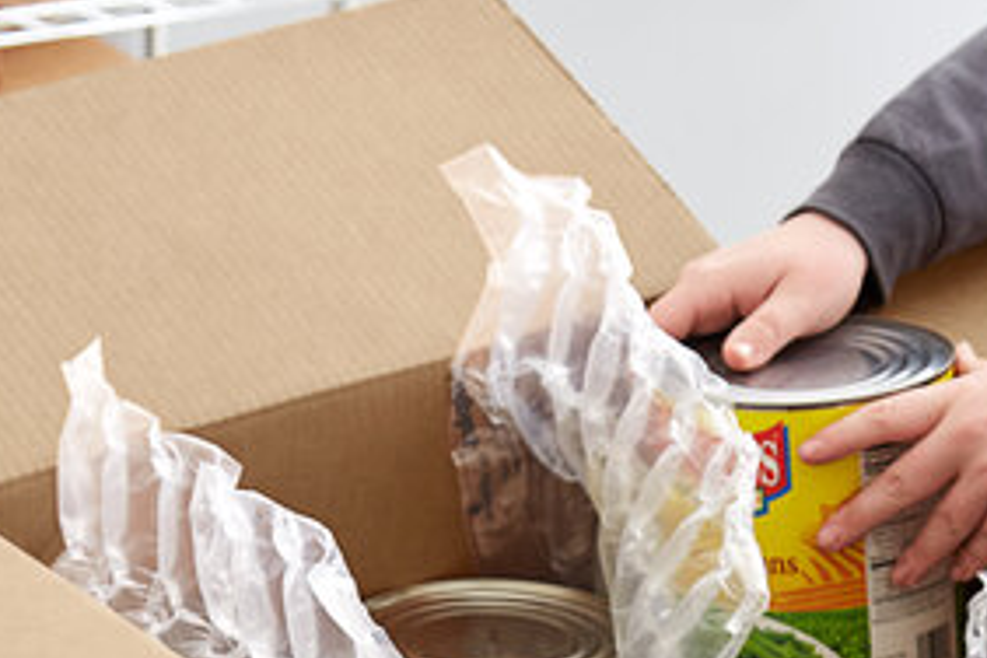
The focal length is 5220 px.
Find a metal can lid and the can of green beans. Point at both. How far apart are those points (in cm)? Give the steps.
Metal can lid: pixel (838, 365), depth ≈ 297.9 cm
Can of green beans: pixel (841, 589), depth ≈ 293.8 cm
Gap in the image plane ≈ 13.0 cm
Depth gap = 297.9 - 293.8 = 4.1 cm
Straight-line distance = sqrt(gap in the image plane^2 + depth gap^2) = sqrt(13.0^2 + 4.1^2) = 13.6 cm
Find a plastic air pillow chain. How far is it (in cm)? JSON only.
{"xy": [607, 484], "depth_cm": 293.8}
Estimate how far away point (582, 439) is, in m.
2.99
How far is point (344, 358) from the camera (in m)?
3.02
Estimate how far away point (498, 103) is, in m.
3.16
